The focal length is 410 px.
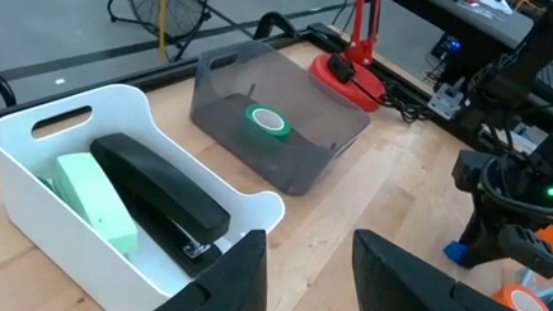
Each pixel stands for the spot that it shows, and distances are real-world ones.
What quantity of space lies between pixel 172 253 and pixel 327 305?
0.15 meters

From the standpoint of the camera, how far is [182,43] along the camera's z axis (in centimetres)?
231.4

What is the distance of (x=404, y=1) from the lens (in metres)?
1.07

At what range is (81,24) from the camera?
223.4 cm

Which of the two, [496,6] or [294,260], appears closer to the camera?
[294,260]

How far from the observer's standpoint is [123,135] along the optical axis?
0.38 metres

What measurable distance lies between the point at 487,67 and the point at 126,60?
182.6 centimetres

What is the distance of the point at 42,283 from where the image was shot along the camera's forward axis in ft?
0.97

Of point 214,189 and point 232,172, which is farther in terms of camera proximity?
point 232,172

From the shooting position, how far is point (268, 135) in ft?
1.48

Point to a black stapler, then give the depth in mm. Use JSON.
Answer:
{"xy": [159, 191], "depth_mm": 332}

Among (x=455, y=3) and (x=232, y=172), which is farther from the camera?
(x=455, y=3)

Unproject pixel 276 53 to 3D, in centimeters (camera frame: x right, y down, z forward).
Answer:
(0.0, -13.8, 56.6)

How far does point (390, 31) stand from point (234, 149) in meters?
3.37

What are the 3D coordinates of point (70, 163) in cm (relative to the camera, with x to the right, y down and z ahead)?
(-16.8, 0.6, 33.0)

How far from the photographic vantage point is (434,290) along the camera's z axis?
7.1 centimetres

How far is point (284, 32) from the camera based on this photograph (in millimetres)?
840

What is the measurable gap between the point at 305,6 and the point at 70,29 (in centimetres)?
229.2
